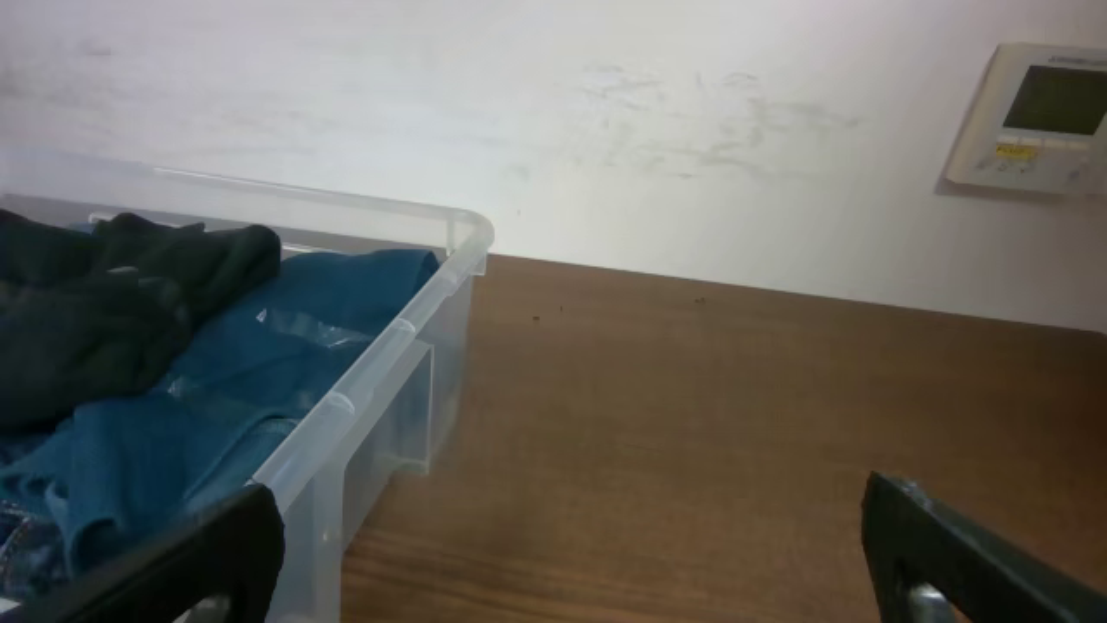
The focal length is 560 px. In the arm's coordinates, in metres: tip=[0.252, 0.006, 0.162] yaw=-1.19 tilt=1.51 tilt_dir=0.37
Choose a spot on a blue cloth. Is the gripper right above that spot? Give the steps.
Blue cloth: at (151, 452)
Going straight down, the gripper lands: below the image
Error right in the image ~ -0.139 m
Error up in the image ~ 0.088 m
Image right, in the arm's axes = (cos(yaw), sin(yaw)) = (cos(-1.19), sin(-1.19)) = (0.372, -0.928)
Image up, in the arm's axes = (-sin(yaw), cos(yaw)) = (0.928, 0.372)
Move = error right * image right + error up * image up = -0.139 * (0.372, -0.928) + 0.088 * (0.928, 0.372) = (0.030, 0.162) m
Goal = tip + move = (0.252, 0.006) + (0.030, 0.162) = (0.282, 0.168) m
Length of the move = sqrt(0.030**2 + 0.162**2) = 0.165 m
Lined up (within 0.02 m)? 0.165 >= 0.02, so no
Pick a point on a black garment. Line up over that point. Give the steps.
Black garment: at (109, 293)
Going straight down, the gripper lands: below the image
Error right in the image ~ -0.192 m
Error up in the image ~ 0.153 m
Image right, in the arm's axes = (cos(yaw), sin(yaw)) = (cos(-1.19), sin(-1.19)) = (0.372, -0.928)
Image up, in the arm's axes = (-sin(yaw), cos(yaw)) = (0.928, 0.372)
Move = error right * image right + error up * image up = -0.192 * (0.372, -0.928) + 0.153 * (0.928, 0.372) = (0.071, 0.235) m
Goal = tip + move = (0.252, 0.006) + (0.071, 0.235) = (0.323, 0.241) m
Length of the move = sqrt(0.071**2 + 0.235**2) = 0.245 m
Lined up to begin with (within 0.02 m)? 0.245 >= 0.02, so no
